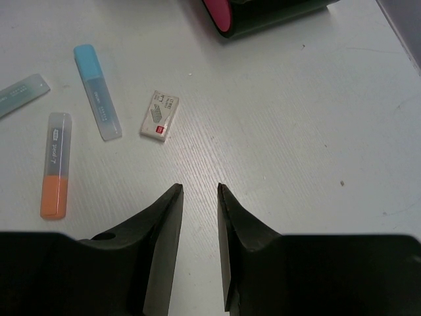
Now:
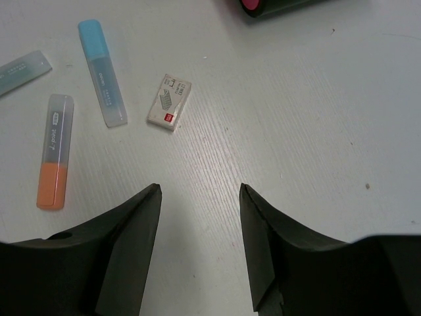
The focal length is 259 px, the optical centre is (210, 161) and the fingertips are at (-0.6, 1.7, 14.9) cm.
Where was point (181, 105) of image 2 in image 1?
[170, 117]
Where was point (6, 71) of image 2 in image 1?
[8, 93]
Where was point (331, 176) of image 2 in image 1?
[309, 175]
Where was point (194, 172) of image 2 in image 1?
[185, 178]
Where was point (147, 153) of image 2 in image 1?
[141, 162]
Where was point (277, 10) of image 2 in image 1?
[248, 30]
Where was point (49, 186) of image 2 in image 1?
[52, 197]
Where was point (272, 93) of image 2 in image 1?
[251, 103]
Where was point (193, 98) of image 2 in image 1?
[180, 111]
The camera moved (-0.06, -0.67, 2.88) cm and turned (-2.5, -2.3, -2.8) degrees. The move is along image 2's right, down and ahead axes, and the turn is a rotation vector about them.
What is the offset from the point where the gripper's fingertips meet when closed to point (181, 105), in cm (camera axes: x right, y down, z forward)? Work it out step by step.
In image 1: (170, 117)
Lens distortion: small
Without the rotation = (170, 117) rotated by (2.5, 2.3, 2.8) degrees = (183, 104)
Shift in x = 183 - 181 = 2 px, too small to triangulate
Estimated depth: about 27.9 cm
Right of the camera = (x - centre x) * depth / focal length = (181 - 210) * 27.9 / 259 = -3.1 cm
Down from the camera = (y - centre y) * depth / focal length = (105 - 161) * 27.9 / 259 = -6.0 cm
From the fingertips = (right, down, depth) - fingertips = (-3.1, -6.0, 27.9) - (-0.6, 1.7, 14.9) = (-2.5, -7.7, 13.0) cm
Is that point where the fingertips would close? no
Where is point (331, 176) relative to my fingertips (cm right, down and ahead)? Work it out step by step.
In image 1: (309, 175)
Lens distortion: small
Without the rotation = (309, 175) rotated by (2.5, 2.3, 2.8) degrees = (320, 169)
Shift in x = 320 - 331 = -11 px
Pixels from centre = 320 - 210 = 110 px
Depth = (focal length * move right - pixels from centre * move ahead) / shift = (259 * (-0.06) - 110 * 2.88) / (-11) = (-15.54 - 316.8) / (-11) = -332.34 / (-11) = 30.2 cm
Right of the camera: about 14.3 cm
Down from the camera: about 1.7 cm
From the fingertips = (right, down, depth) - fingertips = (14.3, 1.7, 30.2) - (-0.6, 1.7, 14.9) = (14.9, 0.0, 15.3) cm
Is that point where the fingertips would close? no
